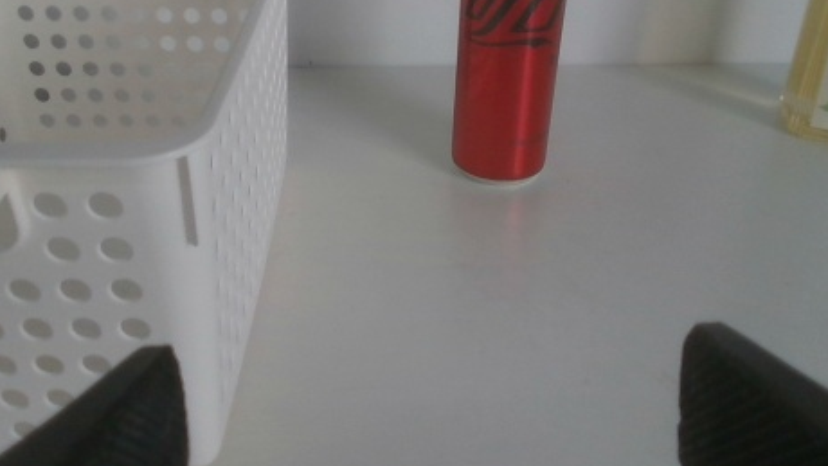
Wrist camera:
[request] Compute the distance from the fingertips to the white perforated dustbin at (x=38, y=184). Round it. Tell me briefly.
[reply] I'd put it at 15 centimeters.
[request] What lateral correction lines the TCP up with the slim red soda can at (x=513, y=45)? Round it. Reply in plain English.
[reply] Roughly 5 centimeters right for the slim red soda can at (x=513, y=45).
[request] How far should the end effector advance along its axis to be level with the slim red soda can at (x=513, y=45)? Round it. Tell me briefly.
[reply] Roughly 31 centimeters ahead of the tips.
